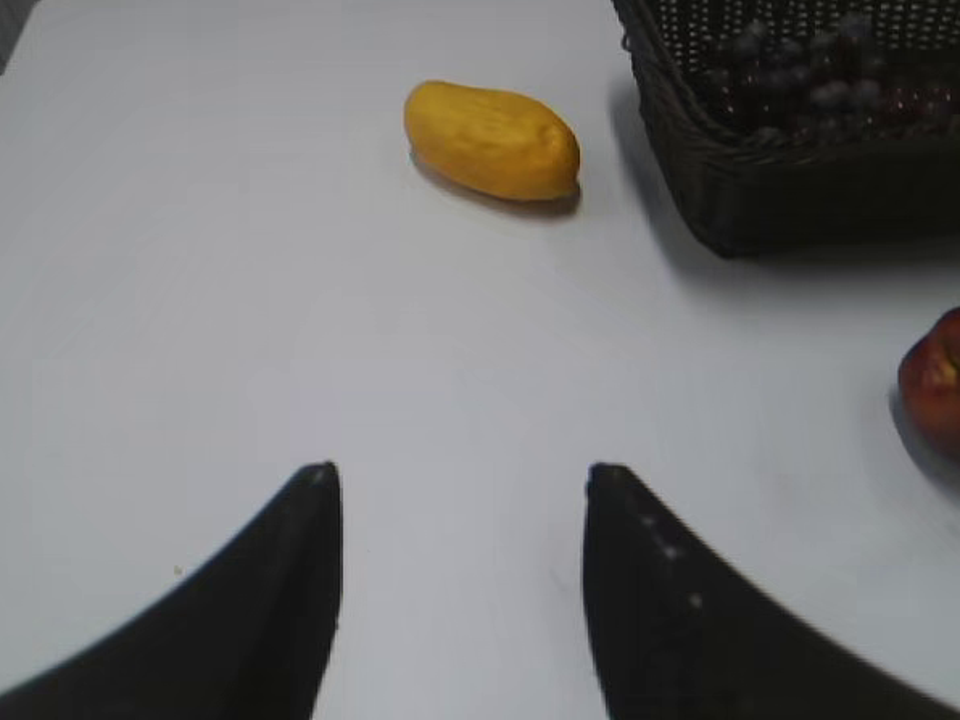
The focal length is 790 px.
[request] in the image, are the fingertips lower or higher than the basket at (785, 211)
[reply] Lower
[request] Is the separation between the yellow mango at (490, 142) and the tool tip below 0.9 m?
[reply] Yes
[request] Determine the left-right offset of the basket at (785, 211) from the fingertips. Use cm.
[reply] 17.2 cm right
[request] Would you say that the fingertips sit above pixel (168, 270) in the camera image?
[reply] No
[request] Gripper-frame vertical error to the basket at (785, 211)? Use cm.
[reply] 2.9 cm down
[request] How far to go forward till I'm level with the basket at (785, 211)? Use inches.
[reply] 11.9 in
